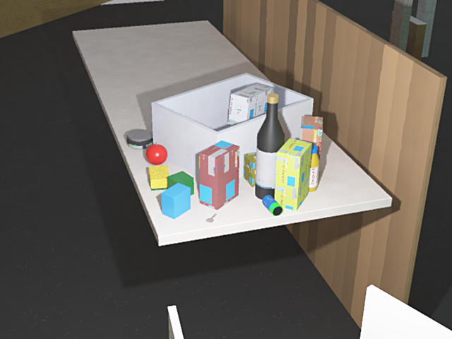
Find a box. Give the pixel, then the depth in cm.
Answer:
(219, 174), 182.6 cm

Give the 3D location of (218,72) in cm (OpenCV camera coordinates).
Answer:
(-3.0, -39.7, 281.5)

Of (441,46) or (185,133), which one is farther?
(441,46)

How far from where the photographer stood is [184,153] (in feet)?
6.710

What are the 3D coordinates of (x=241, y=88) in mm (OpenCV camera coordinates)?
(51, -273, 2322)

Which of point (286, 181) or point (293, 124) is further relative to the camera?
point (293, 124)

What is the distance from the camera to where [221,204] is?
1880 mm

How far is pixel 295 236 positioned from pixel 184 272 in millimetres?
522

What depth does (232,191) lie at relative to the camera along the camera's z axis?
190.7 centimetres

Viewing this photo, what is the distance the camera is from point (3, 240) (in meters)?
2.919

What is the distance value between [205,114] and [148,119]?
25.1 cm

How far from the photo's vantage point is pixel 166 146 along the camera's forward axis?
2108 millimetres

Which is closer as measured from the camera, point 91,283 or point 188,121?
point 188,121

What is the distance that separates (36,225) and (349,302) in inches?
55.14

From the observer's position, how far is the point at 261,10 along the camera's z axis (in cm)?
296.7

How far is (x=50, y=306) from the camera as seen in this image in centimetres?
254.4

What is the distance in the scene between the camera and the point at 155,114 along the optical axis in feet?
6.877

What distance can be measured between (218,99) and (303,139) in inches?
16.14

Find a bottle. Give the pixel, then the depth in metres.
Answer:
(268, 150), 1.845 metres
